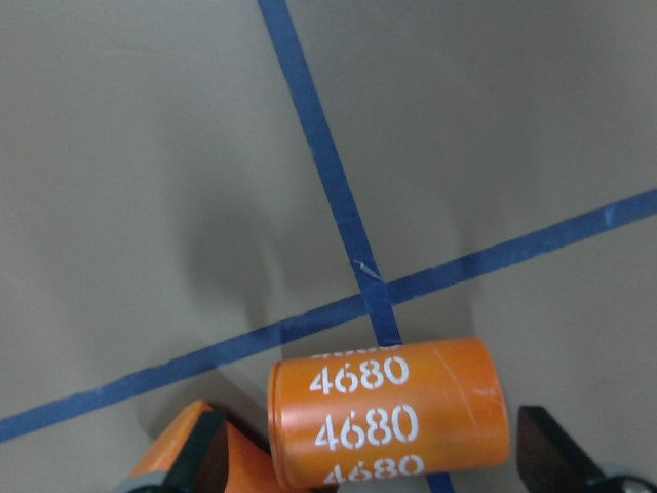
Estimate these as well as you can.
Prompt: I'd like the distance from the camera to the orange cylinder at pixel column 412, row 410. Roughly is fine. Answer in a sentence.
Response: The camera is 6 in from the orange cylinder at pixel column 412, row 410.

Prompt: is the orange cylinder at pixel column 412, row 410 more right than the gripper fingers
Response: yes

